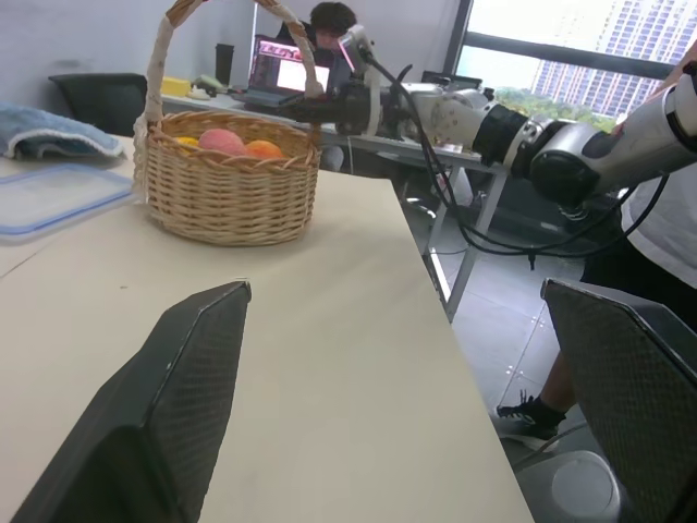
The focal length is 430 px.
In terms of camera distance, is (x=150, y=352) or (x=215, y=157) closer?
(x=150, y=352)

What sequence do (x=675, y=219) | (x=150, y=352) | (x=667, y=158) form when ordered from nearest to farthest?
(x=150, y=352)
(x=667, y=158)
(x=675, y=219)

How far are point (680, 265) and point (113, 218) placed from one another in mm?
846

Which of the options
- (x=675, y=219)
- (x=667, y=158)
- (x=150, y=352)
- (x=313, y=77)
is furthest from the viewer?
(x=675, y=219)

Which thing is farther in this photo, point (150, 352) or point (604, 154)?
point (604, 154)

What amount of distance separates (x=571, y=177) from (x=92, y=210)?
1.699 ft

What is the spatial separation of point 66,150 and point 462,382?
0.67m

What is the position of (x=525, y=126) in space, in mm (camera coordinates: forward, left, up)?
(450, -190, 148)

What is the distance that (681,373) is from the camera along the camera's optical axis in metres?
0.06

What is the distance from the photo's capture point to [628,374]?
0.234 feet

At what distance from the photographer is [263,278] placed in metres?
0.42

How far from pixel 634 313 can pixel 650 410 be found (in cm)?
1.6

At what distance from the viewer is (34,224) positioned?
1.438 feet

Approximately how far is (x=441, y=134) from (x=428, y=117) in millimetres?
25

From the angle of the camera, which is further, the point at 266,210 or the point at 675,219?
the point at 675,219

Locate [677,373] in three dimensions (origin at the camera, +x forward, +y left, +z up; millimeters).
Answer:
(61, -48, -16)

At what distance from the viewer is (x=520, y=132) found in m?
0.45

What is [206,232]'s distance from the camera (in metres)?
0.45

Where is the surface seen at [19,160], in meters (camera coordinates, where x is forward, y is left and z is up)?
(0.636, 0.491, 0.159)

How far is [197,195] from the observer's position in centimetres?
42.7

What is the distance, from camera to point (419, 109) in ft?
1.57

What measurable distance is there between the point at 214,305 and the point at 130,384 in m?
0.02

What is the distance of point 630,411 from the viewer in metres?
0.07
